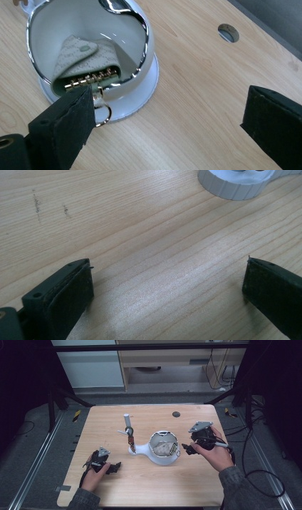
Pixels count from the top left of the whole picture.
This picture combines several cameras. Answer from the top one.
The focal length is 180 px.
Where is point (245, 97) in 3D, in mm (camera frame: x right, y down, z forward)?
(164, 23, 305)

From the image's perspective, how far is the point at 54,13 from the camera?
0.204 m

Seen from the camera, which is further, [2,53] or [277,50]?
[277,50]

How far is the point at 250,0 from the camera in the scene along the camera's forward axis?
1363mm

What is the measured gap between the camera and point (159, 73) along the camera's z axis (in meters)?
0.288

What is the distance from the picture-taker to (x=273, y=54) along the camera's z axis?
1.200 ft

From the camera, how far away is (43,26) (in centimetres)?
19.8

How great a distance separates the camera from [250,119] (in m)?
0.086

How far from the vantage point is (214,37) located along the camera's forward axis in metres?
0.348

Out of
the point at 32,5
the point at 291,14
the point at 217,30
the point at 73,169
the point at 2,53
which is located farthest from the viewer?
the point at 291,14

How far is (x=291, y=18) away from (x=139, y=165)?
1.735 m

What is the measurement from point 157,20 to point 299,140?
0.307 m

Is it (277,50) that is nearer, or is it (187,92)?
(187,92)

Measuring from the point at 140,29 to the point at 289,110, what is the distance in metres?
0.149

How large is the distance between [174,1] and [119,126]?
0.277 metres

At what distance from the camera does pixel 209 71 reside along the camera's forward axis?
0.311 m

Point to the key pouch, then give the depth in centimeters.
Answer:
[87,64], 16.6 centimeters

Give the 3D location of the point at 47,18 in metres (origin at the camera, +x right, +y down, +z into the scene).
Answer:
(-0.117, -0.075, 0.200)
